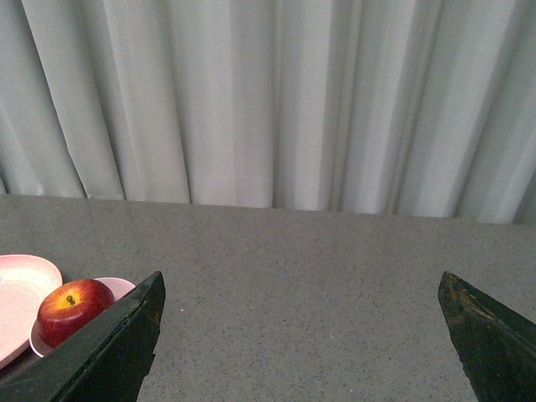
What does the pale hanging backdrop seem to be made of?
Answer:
Fabric, hanging in folds
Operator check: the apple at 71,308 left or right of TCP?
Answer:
Left.
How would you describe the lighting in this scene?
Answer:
The lighting is soft and fairly even, without harsh glare.
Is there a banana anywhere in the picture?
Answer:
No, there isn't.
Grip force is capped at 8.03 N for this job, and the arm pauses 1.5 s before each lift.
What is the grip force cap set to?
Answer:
The grip force cap is 8.03 N.
